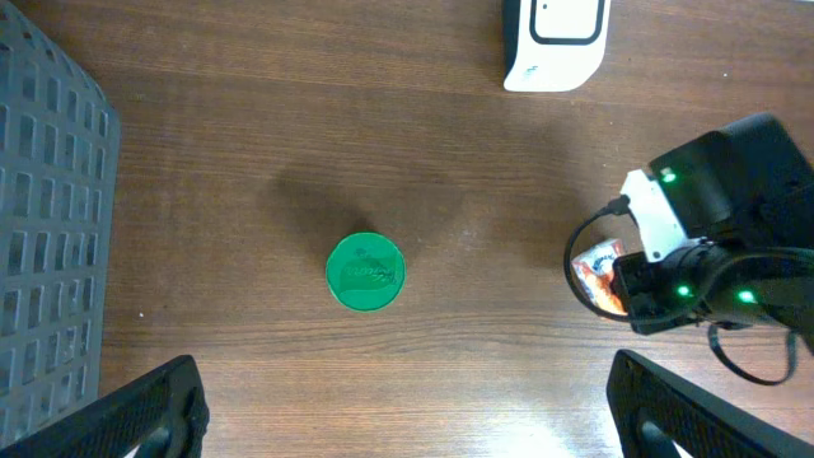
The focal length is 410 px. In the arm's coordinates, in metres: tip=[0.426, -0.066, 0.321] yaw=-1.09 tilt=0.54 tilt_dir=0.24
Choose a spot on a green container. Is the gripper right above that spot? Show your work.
Green container: pixel (365, 271)
Going straight down, the gripper lands at: (365, 290)
Error right in the picture ≈ 0.000 m
Error up in the picture ≈ 0.015 m
Picture right, in the arm's axes = (cos(yaw), sin(yaw)) = (cos(-1.09), sin(-1.09)) = (0.462, -0.887)
Picture up, in the arm's axes = (-sin(yaw), cos(yaw)) = (0.887, 0.462)
Move = error right * picture right + error up * picture up = 0.000 * (0.462, -0.887) + 0.015 * (0.887, 0.462) = (0.013, 0.007) m
Target = tip + move = (0.426, -0.066) + (0.013, 0.007) = (0.439, -0.059) m
Distance to move = sqrt(0.013^2 + 0.007^2) = 0.015 m
Lined up (within 0.02 m)? 0.015 < 0.02, so yes
